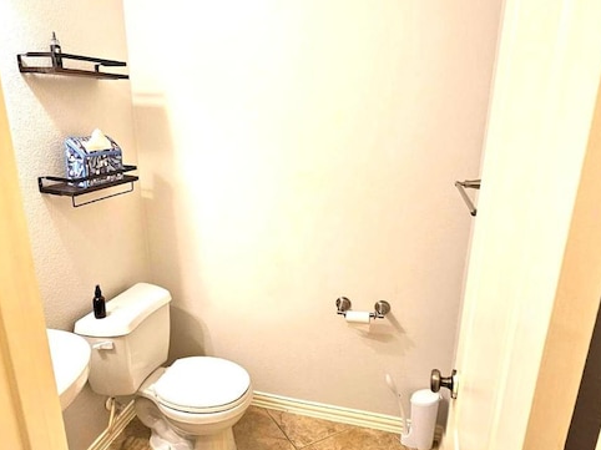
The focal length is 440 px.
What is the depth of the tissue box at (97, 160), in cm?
166.9
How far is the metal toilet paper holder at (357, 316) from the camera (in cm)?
196.2
